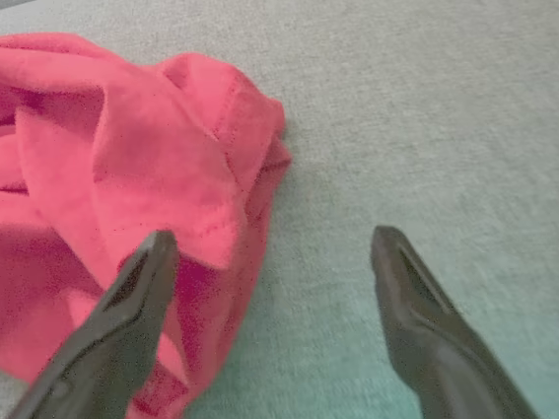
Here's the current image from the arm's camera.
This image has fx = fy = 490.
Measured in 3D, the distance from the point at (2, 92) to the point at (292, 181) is 11.9 centimeters.
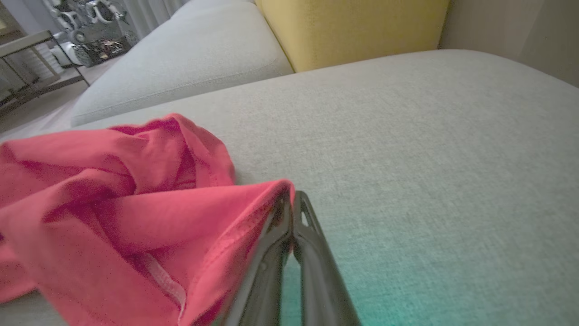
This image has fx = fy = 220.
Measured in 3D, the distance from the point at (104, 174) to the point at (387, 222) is 16.1 centimeters.
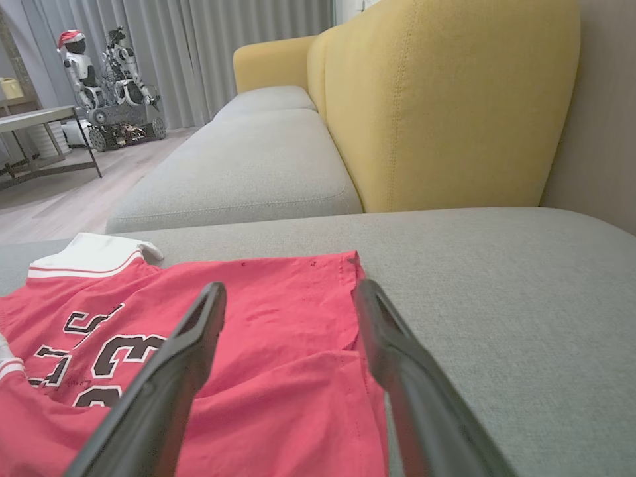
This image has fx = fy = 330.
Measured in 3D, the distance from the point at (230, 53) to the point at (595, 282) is 381.6 centimeters.
